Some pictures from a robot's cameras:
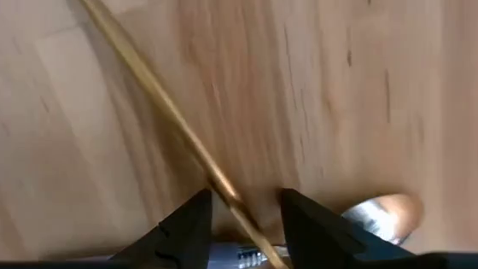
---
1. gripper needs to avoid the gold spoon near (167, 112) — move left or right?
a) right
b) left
a
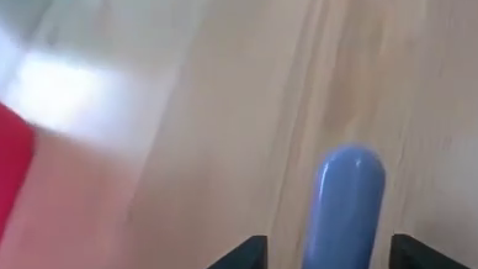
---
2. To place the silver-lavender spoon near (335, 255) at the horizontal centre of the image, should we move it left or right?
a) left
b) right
a
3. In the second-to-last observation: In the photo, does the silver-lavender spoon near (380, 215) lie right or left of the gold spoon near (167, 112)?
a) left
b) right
b
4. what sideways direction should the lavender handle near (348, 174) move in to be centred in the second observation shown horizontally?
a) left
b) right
a
